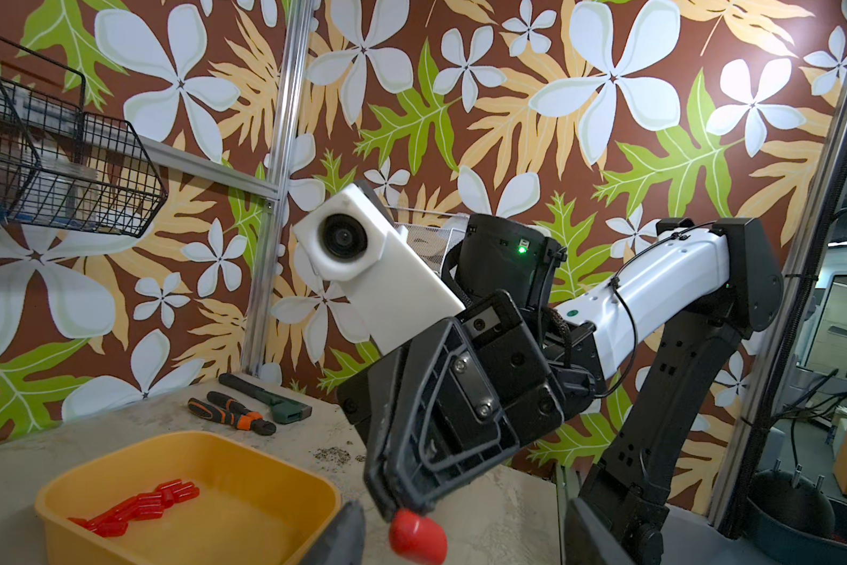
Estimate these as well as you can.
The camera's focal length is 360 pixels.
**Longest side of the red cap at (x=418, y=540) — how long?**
1.7 centimeters end to end.

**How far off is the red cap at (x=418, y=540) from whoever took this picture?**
I'd say 9.3 centimeters.

